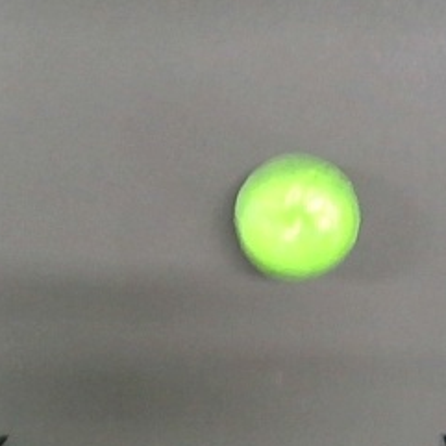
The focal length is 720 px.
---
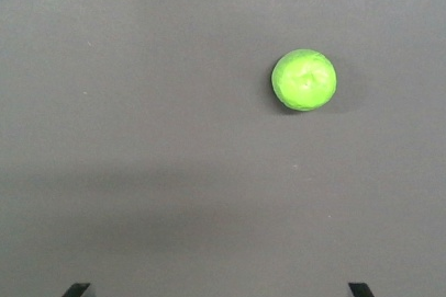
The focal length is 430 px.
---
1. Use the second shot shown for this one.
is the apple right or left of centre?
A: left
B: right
B
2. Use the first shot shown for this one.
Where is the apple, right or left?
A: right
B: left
A
